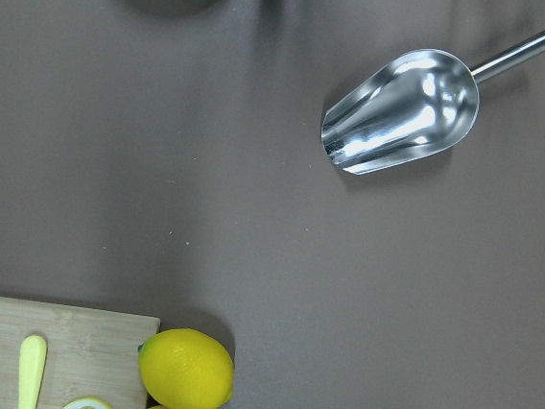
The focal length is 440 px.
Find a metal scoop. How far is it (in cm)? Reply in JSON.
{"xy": [414, 108], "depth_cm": 42.5}
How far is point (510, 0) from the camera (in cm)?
46.8
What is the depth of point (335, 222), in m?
0.44
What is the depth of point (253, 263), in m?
0.43
